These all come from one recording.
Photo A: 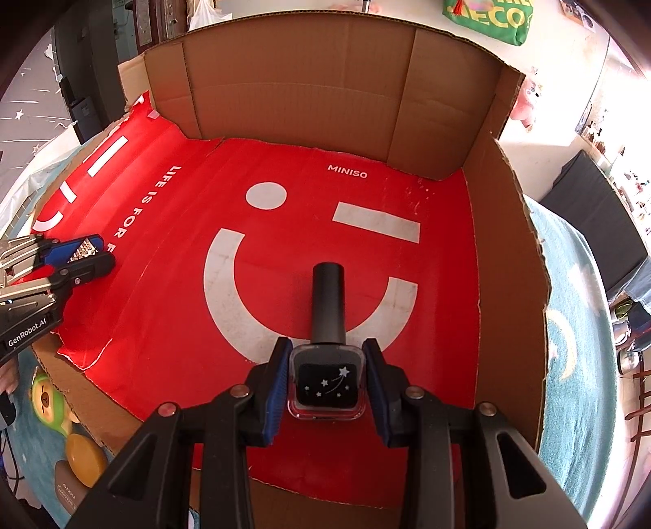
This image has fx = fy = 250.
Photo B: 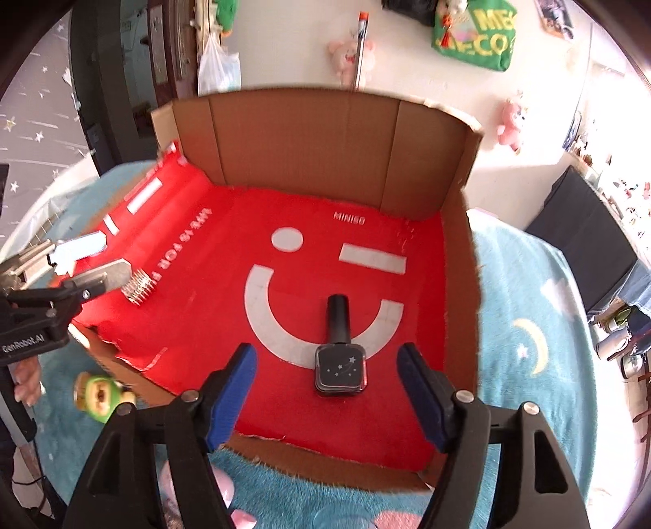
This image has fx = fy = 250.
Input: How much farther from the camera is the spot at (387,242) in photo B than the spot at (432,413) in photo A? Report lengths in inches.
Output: 7.4 in
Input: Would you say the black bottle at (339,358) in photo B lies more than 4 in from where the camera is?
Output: yep
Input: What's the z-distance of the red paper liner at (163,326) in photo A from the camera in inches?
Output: 4.9 in
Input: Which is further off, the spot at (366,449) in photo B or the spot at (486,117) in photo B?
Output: the spot at (486,117) in photo B
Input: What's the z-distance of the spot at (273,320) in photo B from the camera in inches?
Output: 7.6 in
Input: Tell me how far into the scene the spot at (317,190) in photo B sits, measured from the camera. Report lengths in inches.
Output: 11.0 in
